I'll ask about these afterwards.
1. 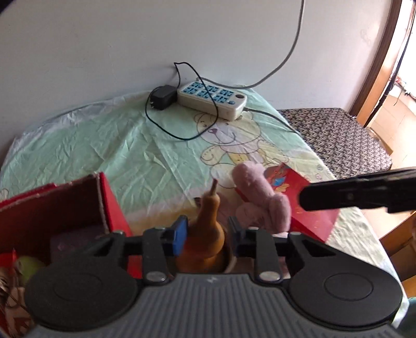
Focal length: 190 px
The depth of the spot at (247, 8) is 38.1 cm.
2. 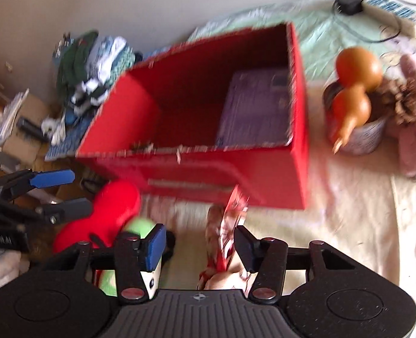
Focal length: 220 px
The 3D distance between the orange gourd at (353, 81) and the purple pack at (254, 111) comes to 11.9 cm.
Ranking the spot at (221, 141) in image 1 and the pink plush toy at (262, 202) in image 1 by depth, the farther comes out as the spot at (221, 141) in image 1.
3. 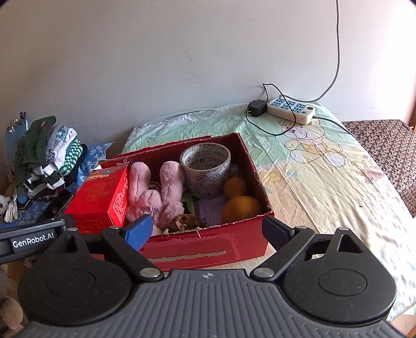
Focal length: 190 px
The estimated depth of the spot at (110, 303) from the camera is 3.8 cm.
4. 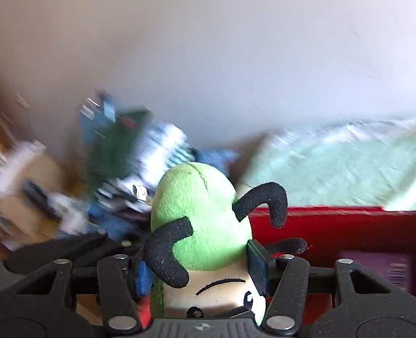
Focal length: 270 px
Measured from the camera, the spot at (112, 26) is 70.0 cm away.
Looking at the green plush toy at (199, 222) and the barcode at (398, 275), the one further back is the barcode.
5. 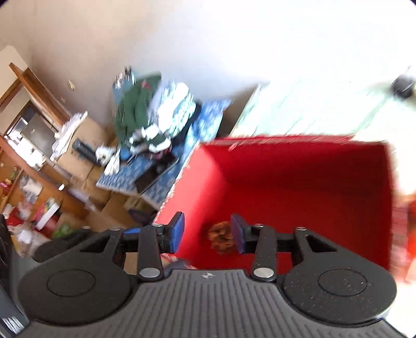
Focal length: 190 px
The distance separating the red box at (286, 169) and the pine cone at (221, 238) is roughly 15.1 cm.
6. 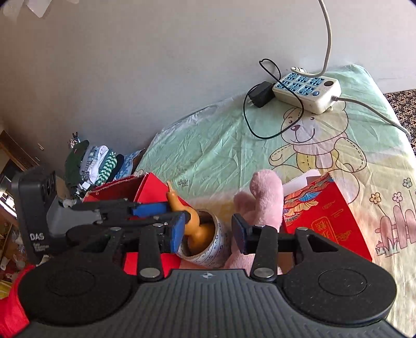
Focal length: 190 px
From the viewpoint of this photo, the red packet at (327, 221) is 18.1 cm away.
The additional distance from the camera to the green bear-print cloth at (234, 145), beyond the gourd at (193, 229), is 17.6 cm.
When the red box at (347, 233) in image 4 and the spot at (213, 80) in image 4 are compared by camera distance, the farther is the spot at (213, 80) in image 4.
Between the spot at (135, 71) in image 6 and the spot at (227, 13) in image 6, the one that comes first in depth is the spot at (227, 13) in image 6.
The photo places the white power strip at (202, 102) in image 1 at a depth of 42.5 cm.
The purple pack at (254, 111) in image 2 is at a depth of 24.7 cm.
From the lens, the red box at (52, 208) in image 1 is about 13.6 cm away.
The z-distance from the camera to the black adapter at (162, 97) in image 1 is 40.9 cm.
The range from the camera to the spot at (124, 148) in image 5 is 72.6 cm.
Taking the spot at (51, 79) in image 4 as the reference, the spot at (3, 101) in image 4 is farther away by 48.0 cm.
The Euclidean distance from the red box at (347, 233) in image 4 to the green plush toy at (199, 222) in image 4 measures 21.9 cm.
